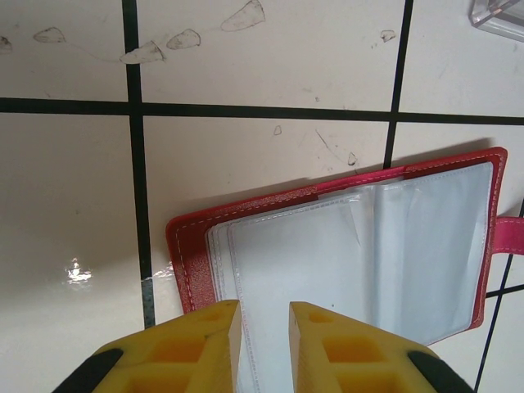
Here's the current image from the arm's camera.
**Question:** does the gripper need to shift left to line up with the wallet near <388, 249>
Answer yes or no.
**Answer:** no

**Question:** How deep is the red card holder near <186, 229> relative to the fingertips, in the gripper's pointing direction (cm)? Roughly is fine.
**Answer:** About 3 cm.

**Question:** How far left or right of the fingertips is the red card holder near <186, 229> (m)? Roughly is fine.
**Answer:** About 0.03 m to the left, I think.

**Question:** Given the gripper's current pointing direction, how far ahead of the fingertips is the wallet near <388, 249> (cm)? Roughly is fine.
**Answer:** Approx. 5 cm.

